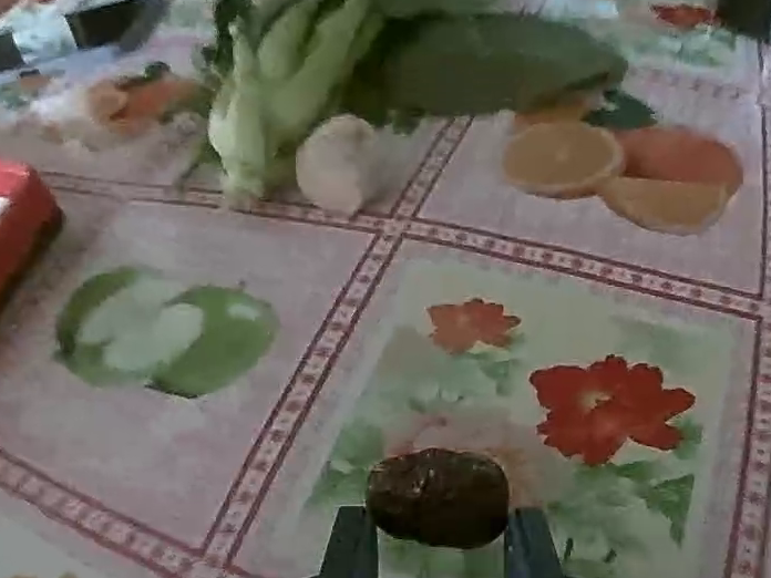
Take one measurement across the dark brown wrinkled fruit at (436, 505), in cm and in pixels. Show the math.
Actual size ~ 1.9 cm
Edges: (433, 545), (442, 450)
Size in pixels = sqrt((442 - 433)**2 + (545 - 450)**2) = 95 px
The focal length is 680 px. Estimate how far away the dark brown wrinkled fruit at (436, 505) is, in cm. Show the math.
Distance = focal length * actual size / size in pixels = 680 * 1.9 / 95 = 13.6 cm
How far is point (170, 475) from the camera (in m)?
0.172
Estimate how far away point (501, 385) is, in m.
0.180
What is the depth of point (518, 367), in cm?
18.2
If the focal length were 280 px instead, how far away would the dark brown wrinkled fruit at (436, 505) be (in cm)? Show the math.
Distance = focal length * actual size / size in pixels = 280 * 1.9 / 95 = 5.6 cm
